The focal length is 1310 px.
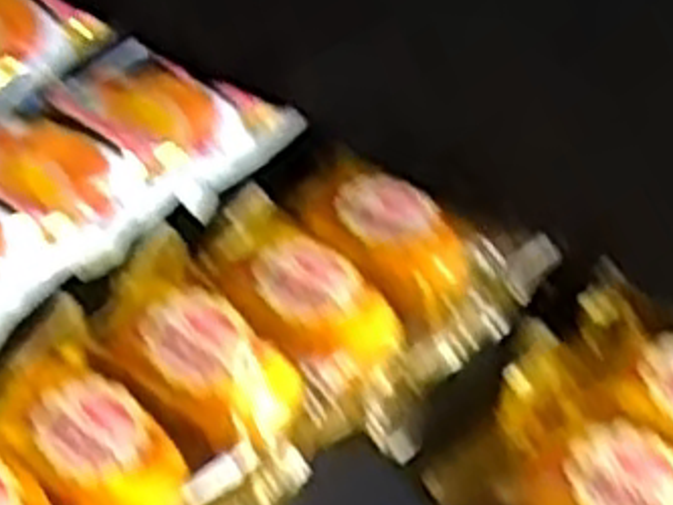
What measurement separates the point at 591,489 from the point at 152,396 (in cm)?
15.2

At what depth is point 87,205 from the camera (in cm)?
53.7

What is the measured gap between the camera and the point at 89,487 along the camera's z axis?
41.9 centimetres

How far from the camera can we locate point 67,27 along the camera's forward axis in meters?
0.641

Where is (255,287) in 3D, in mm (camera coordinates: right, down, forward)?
(-32, 14, 511)

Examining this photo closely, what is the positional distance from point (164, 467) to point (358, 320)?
0.105m

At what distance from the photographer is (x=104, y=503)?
1.364 feet

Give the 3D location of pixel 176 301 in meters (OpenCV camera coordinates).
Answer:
(-0.059, 0.018, 0.475)

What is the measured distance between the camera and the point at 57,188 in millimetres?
532

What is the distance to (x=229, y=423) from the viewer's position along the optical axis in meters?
0.451

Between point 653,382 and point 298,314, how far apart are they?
13.4 cm

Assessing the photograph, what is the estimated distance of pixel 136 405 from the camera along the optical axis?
43.9cm

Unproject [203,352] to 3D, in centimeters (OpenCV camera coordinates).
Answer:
(-4.8, 3.6, 46.6)

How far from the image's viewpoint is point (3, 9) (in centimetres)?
63.2

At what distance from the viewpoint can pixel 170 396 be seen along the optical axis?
0.454m
